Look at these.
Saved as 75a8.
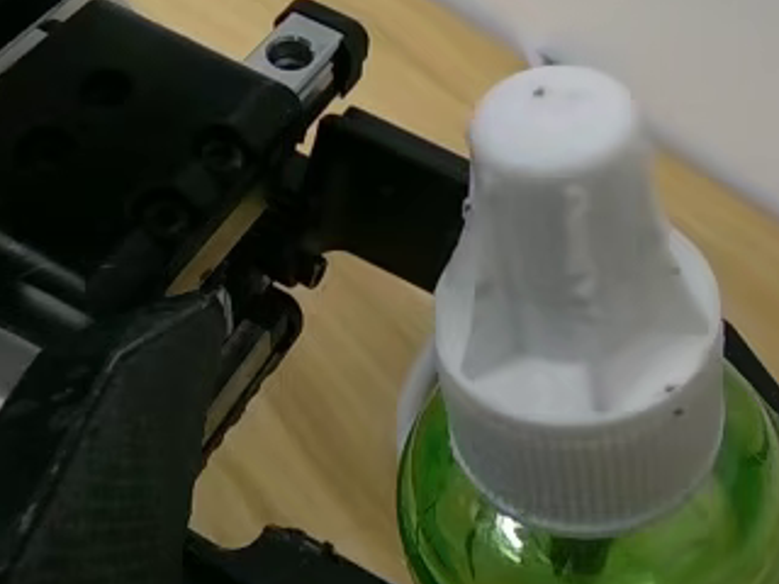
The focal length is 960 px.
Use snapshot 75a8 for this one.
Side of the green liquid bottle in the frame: right.
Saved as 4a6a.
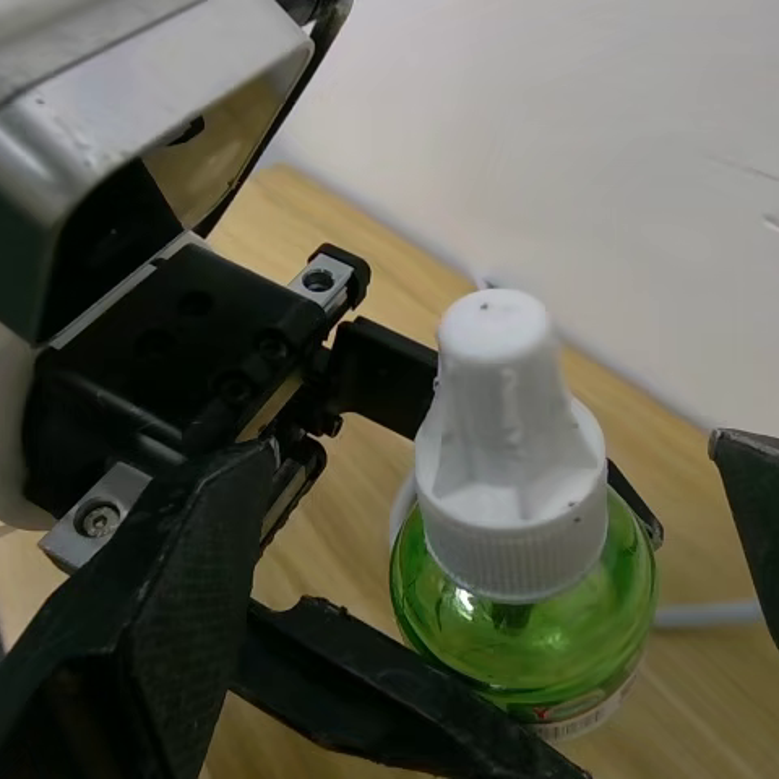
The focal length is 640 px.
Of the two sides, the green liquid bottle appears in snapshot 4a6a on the right.
